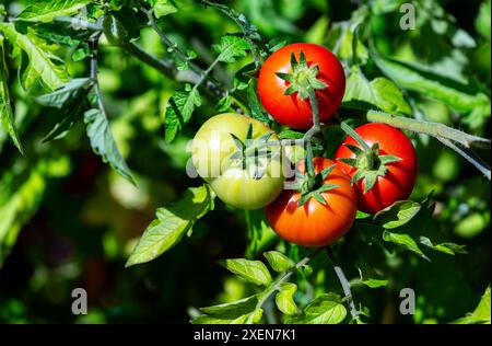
Which object has the greater depth, the spot at (470, 49) or the red tomato with green calyx at (379, 165)?
=> the spot at (470, 49)
How far is the green unripe tomato at (238, 162) from where the picture was taken?
=> approximately 742 millimeters
How far does the tomato cluster lie from the point of view of this shot?
=> approximately 745 millimeters
I want to know how far the green unripe tomato at (238, 162) is from the ripe red tomato at (314, 211).
=> approximately 61 millimeters
I'm checking: the green leaf at (172, 225) further than 2000 millimeters from the camera?
=> no
